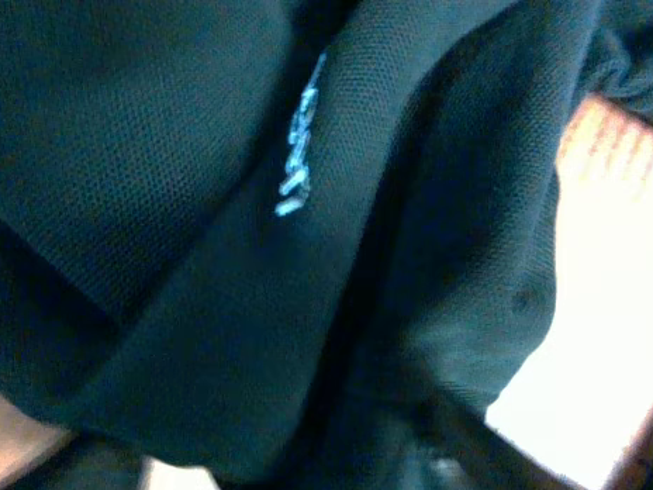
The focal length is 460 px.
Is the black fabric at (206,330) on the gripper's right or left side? Left.
